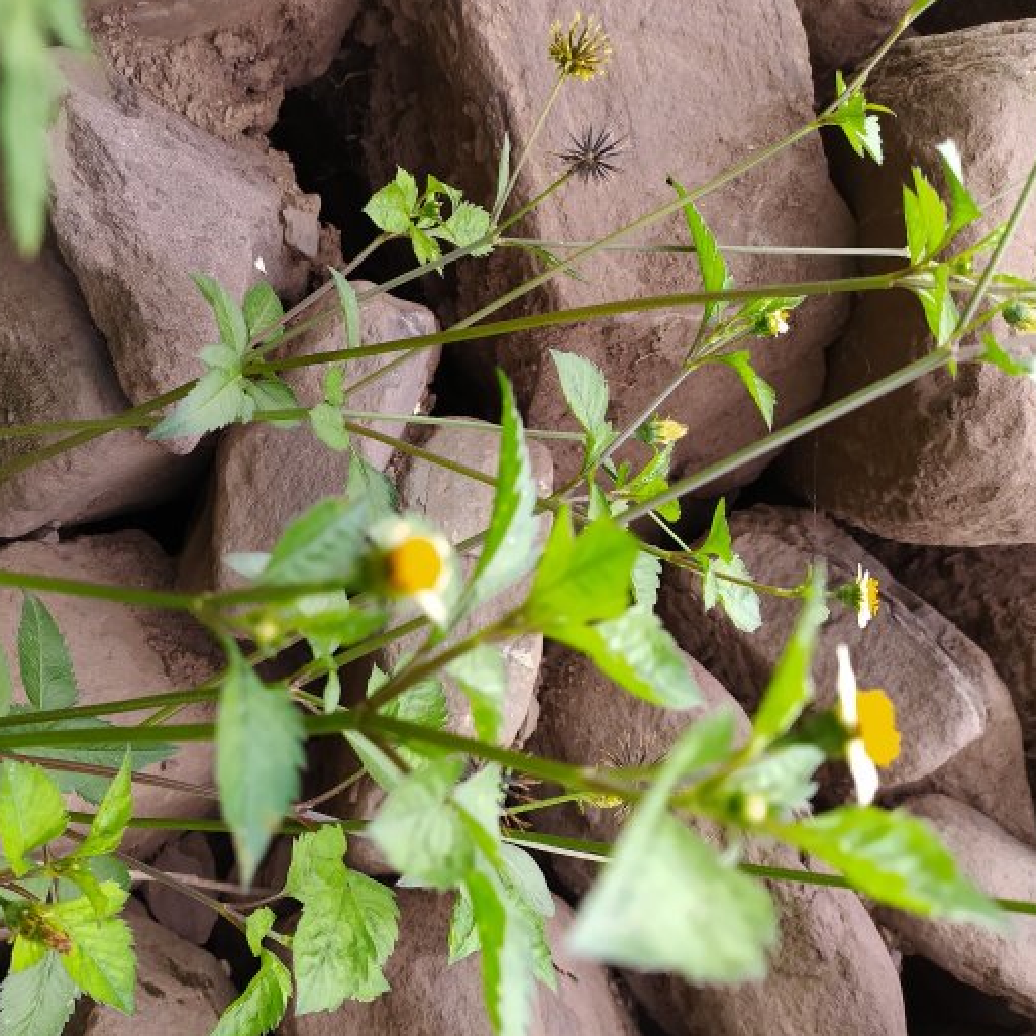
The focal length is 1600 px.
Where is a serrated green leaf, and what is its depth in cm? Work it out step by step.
Location: (677, 887)
Endpoints: (677, 972), (695, 723)
Apparent size = sqrt((695 - 677)**2 + (972 - 723)**2) = 250 px
Actual size ~ 4.2 cm
Distance = focal length * actual size / apparent size = 1600 * 4.2 / 250 = 26.9 cm
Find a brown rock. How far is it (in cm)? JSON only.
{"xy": [13, 362], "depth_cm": 61.6}
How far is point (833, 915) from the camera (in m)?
0.711
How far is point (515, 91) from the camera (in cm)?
62.9
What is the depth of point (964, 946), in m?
0.730
